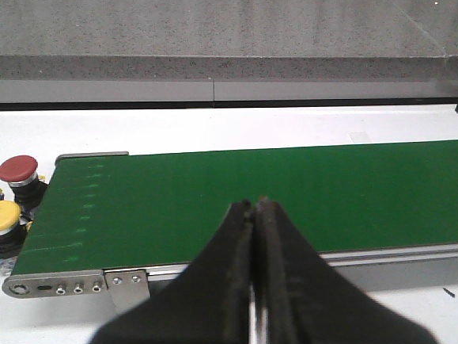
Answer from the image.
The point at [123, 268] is three inches above the work surface.
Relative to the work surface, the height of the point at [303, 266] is eleven inches.
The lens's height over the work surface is fourteen inches.
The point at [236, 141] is zero inches above the work surface.
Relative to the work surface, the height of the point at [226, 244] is eleven inches.
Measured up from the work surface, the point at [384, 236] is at three inches.
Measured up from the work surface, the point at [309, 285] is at twelve inches.
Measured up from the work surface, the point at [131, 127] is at zero inches.
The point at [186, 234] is three inches above the work surface.
